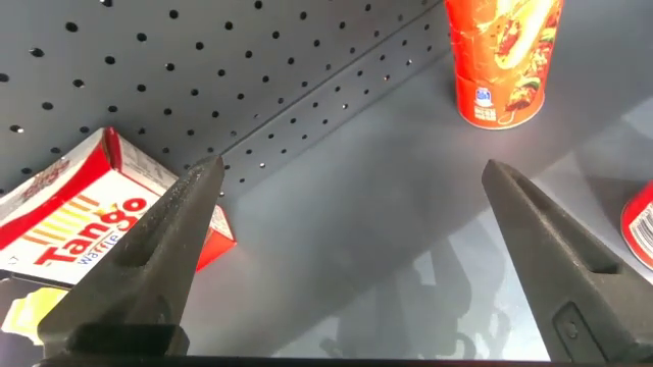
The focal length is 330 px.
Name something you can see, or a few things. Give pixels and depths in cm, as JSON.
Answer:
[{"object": "back can", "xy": [501, 61], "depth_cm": 21.6}, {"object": "red-and-white wafer box", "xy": [83, 220], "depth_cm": 21.1}]

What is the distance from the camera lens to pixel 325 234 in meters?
0.282

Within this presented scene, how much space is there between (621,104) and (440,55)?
15.5cm

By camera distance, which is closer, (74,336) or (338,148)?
(74,336)

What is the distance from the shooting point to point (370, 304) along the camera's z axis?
0.241 metres

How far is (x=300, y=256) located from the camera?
0.281m

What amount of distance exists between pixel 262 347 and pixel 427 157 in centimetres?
20.2

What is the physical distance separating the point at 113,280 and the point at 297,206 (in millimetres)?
236

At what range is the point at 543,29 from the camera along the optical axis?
0.212 meters

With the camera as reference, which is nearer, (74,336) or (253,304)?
(74,336)

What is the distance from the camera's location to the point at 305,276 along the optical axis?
0.270m

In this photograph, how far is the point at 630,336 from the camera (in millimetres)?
63

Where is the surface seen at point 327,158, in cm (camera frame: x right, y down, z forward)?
(0.1, -2.8, 32.3)

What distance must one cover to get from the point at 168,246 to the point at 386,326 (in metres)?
0.185

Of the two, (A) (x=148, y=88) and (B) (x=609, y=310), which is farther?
(A) (x=148, y=88)

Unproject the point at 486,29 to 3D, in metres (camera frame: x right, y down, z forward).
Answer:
(0.095, -0.094, 0.196)

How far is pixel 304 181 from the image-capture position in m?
0.319

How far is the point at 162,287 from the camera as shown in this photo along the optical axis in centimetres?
8.0
